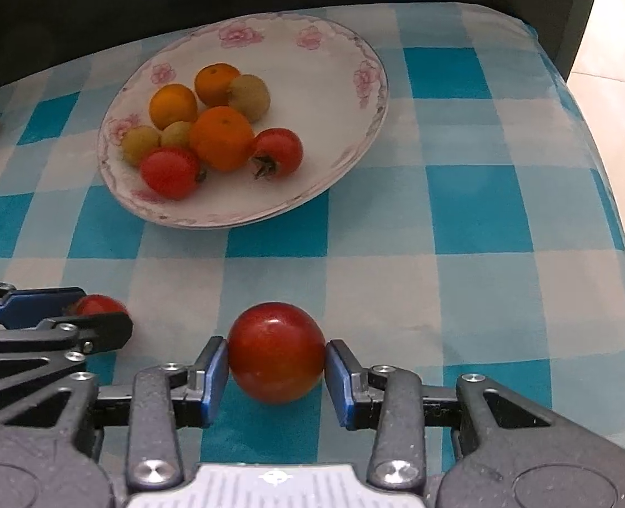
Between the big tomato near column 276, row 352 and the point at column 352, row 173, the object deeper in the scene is the point at column 352, row 173.
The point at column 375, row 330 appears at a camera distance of 196 millimetres.
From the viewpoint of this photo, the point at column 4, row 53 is 310 millimetres away.
